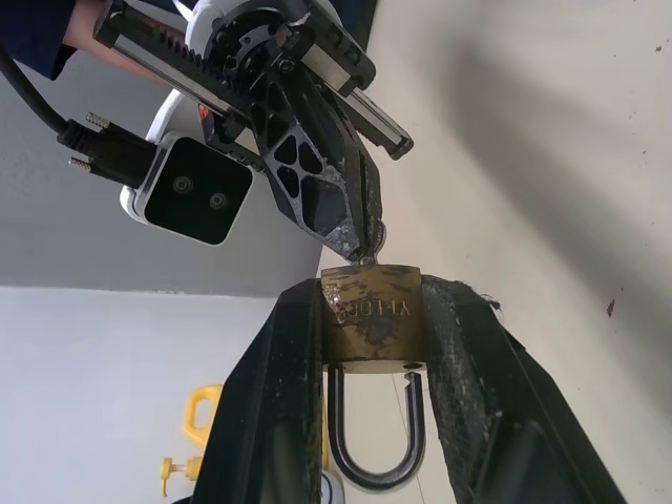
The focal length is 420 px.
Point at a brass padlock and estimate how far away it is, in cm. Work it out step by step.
Pixel: (374, 335)
Edge pixels: (326, 320), (423, 317)
Size in the image = √((423 - 326)² + (320 - 317)²) = 97 px
True size ≈ 2.1 cm
Depth = focal length · true size / size in the image = 420 · 2.1 / 97 = 9.1 cm
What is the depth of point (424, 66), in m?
0.355
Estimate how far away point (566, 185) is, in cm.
18.7
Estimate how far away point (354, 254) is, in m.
0.106
